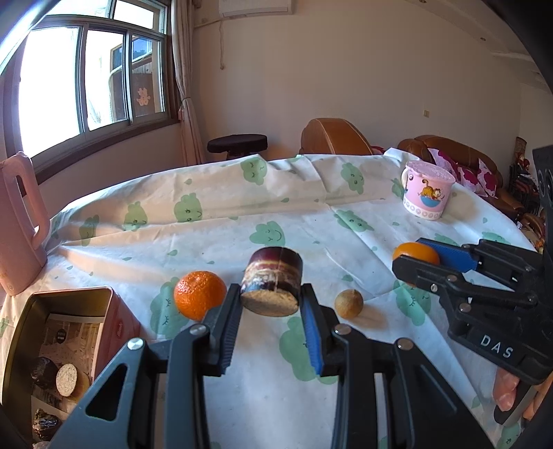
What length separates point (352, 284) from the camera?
0.195m

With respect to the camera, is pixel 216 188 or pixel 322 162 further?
pixel 322 162

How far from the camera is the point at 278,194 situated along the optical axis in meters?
0.321

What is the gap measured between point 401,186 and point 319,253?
0.923 ft

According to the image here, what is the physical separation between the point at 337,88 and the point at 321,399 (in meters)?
2.555

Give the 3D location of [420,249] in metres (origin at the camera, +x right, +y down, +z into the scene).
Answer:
(0.108, 0.010, 0.124)

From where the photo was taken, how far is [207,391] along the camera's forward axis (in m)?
0.115

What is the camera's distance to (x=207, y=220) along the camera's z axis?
0.297 metres

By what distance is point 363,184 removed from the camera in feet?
1.145

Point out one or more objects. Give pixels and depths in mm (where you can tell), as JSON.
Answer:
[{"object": "pink cartoon cup", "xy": [427, 193], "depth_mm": 277}, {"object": "open pink tin box", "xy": [69, 332]}, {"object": "cloud-print tablecloth", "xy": [277, 214], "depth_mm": 311}, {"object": "stool", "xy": [238, 143], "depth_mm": 1774}, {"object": "bumpy mandarin", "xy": [199, 294], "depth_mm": 155}, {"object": "small brown fruit", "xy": [348, 303], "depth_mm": 156}]

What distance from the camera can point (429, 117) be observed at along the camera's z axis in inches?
70.85

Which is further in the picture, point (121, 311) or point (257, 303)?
point (121, 311)

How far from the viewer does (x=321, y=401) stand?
0.108m

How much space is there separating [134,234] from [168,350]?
25.4 centimetres

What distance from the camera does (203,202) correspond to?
0.303m

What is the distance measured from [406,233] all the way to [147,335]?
0.340 meters

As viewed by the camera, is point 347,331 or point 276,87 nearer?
point 347,331

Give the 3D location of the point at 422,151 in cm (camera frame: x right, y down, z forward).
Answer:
(170.0, -94.9, 176.2)
